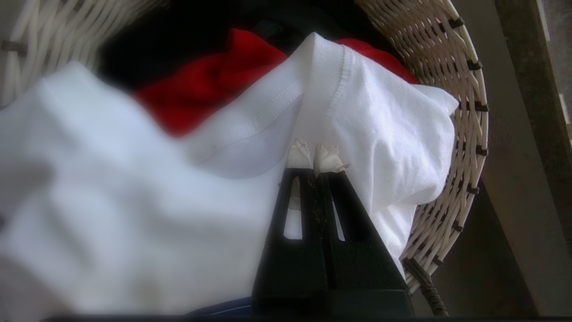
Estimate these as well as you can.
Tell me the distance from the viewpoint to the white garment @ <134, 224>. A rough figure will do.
140 mm.
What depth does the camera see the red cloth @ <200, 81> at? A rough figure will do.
182 mm.
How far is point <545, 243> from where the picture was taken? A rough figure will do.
605 mm.
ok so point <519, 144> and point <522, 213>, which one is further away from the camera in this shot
Point <522, 213>.
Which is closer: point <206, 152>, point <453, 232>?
Point <206, 152>.
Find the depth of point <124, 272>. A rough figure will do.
137 mm.
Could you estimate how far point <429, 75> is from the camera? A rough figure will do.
286 mm.
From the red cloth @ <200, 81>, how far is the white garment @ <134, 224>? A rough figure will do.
94 mm.
